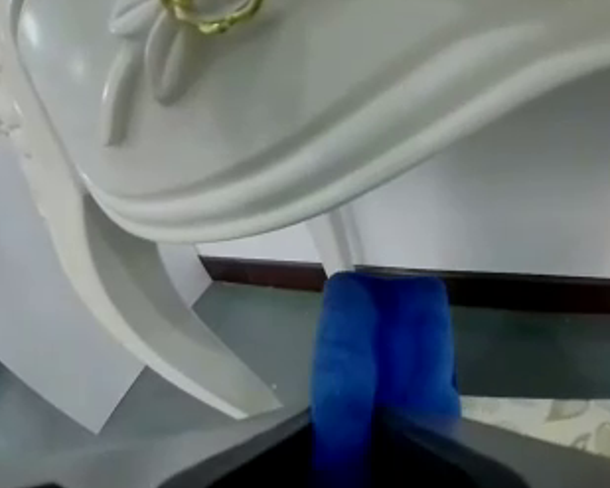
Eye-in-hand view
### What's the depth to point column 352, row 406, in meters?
0.091

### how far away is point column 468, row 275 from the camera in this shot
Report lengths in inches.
22.2

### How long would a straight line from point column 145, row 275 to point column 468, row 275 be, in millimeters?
580

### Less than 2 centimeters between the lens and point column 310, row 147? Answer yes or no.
no

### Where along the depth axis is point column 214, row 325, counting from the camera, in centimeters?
83.4

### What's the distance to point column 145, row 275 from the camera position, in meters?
0.222

